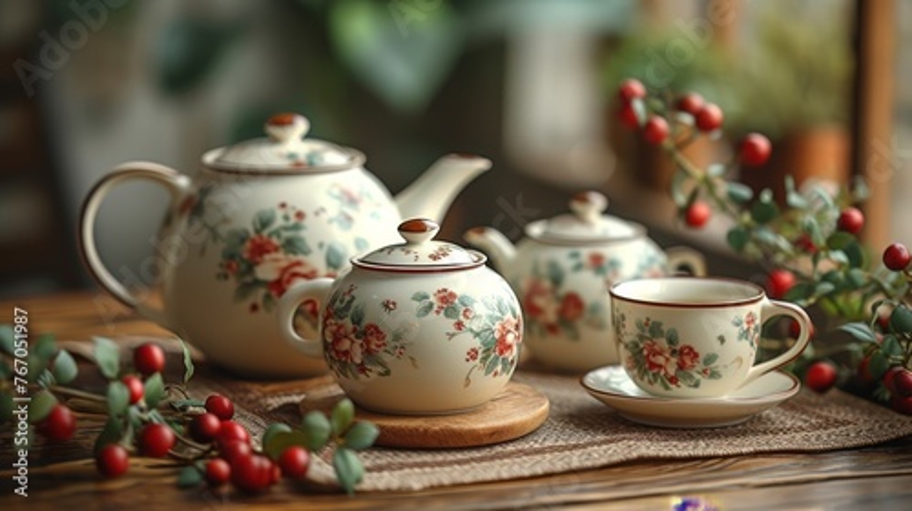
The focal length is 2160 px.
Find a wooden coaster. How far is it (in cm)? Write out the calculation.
Position in the image: (445, 427)
Edges: (301, 411), (544, 420)
Span in pixels = √((544 - 301)² + (420 - 411)²) = 243 px
Real span ≈ 13.3 cm
Distance from the camera = focal length × real span / span in pixels = 2160 × 13.3 / 243 = 118.2 cm
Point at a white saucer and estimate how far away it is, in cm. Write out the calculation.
Position in the image: (688, 409)
Edges: (582, 385), (794, 395)
Span in pixels = √((794 - 582)² + (395 - 385)²) = 212 px
Real span ≈ 11.9 cm
Distance from the camera = focal length × real span / span in pixels = 2160 × 11.9 / 212 = 121.2 cm
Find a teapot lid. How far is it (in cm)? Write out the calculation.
Position in the image: (283, 150)
Edges: (203, 156), (360, 152)
Span in pixels = √((360 - 203)² + (156 - 152)²) = 157 px
Real span ≈ 9.7 cm
Distance from the camera = focal length × real span / span in pixels = 2160 × 9.7 / 157 = 133.5 cm
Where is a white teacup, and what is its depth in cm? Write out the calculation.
Position in the image: (697, 334)
Edges: (615, 331), (808, 336)
Span in pixels = √((808 - 615)² + (336 - 331)²) = 193 px
Real span ≈ 10.8 cm
Distance from the camera = focal length × real span / span in pixels = 2160 × 10.8 / 193 = 120.9 cm
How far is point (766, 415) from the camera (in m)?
1.248
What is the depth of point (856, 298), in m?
1.338
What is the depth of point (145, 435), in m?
1.136
